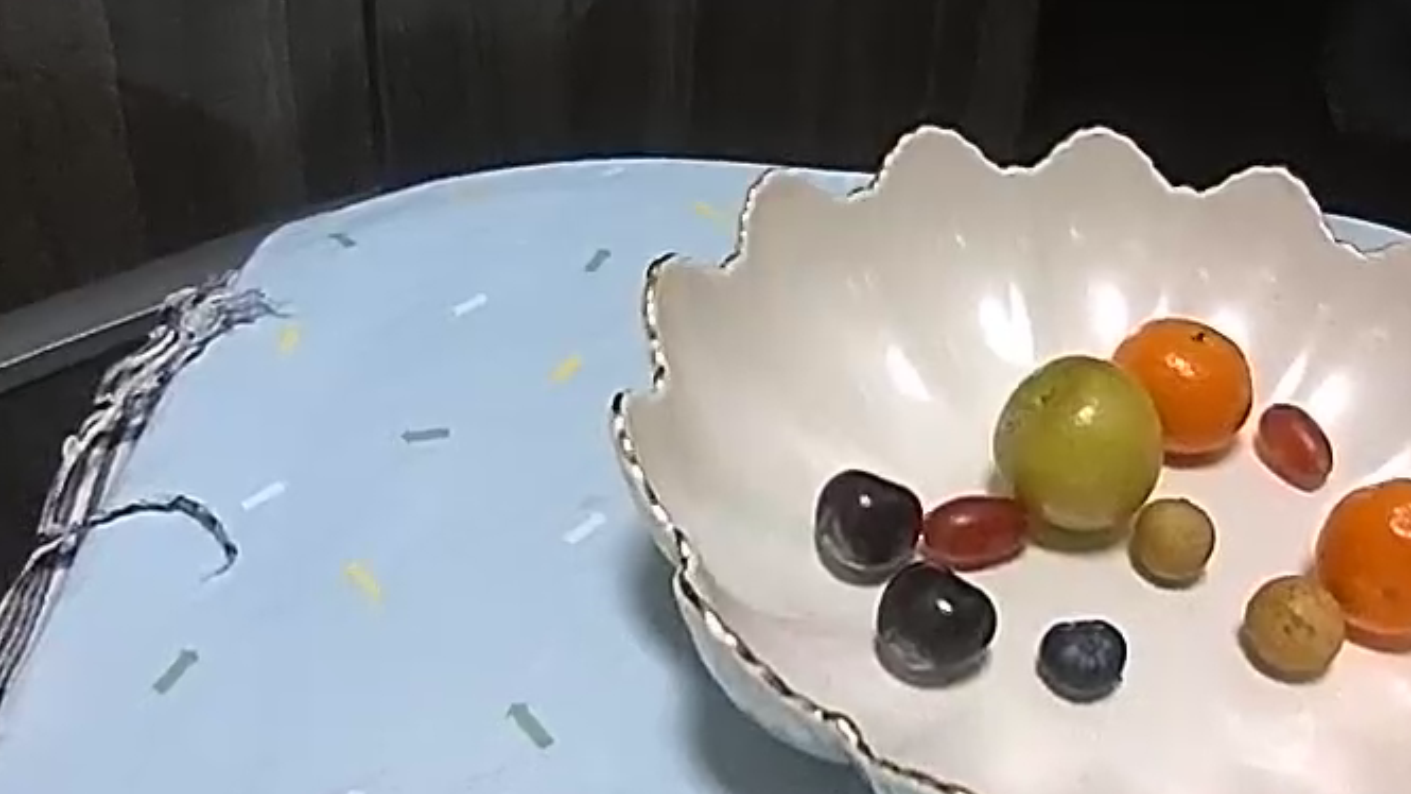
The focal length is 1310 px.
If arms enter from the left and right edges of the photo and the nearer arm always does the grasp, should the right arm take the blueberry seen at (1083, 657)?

Yes.

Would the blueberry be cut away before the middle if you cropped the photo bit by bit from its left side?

No.

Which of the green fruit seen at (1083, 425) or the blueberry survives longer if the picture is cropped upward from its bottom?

The green fruit.

